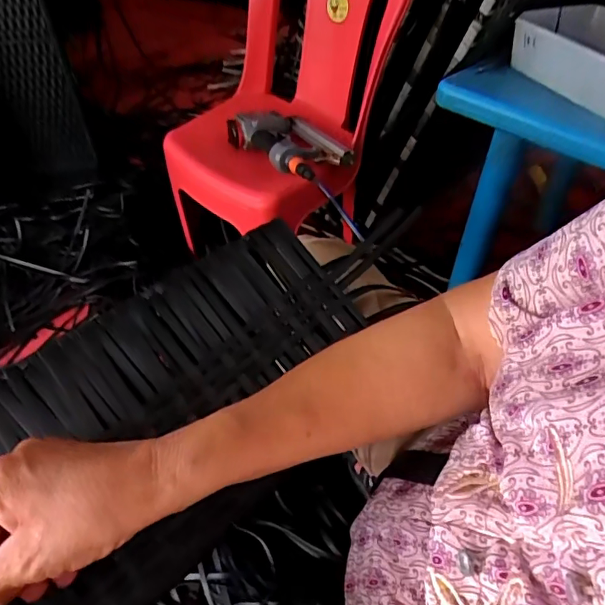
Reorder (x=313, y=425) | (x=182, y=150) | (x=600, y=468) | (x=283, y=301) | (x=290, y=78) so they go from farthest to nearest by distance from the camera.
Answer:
1. (x=290, y=78)
2. (x=182, y=150)
3. (x=283, y=301)
4. (x=313, y=425)
5. (x=600, y=468)

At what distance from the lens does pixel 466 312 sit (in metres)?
0.346

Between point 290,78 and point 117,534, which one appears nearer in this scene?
point 117,534

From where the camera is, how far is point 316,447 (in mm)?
302

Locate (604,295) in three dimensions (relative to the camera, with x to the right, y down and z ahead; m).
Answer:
(0.146, -0.003, 0.240)

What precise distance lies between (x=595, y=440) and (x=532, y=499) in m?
0.042

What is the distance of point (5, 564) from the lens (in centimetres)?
25.0

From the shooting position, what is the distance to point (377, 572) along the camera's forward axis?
32.8cm

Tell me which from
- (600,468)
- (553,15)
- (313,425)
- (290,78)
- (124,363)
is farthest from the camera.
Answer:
(290,78)

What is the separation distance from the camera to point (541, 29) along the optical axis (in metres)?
0.786

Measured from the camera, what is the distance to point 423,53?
0.869 meters

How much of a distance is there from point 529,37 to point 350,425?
758mm

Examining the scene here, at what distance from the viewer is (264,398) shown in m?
0.304

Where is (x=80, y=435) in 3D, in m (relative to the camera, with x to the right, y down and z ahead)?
(-0.156, 0.093, 0.349)

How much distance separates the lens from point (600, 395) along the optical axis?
0.673ft

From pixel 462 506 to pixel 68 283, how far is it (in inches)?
41.39

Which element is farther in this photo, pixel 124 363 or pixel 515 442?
pixel 124 363

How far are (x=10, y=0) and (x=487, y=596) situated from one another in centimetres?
153.3

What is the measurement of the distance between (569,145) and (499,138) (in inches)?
4.02

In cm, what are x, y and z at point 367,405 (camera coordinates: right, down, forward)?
(4.0, 6.4, 30.9)

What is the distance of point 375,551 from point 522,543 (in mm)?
129

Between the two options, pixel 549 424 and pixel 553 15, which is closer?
pixel 549 424

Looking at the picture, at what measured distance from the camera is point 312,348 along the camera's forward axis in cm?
44.0
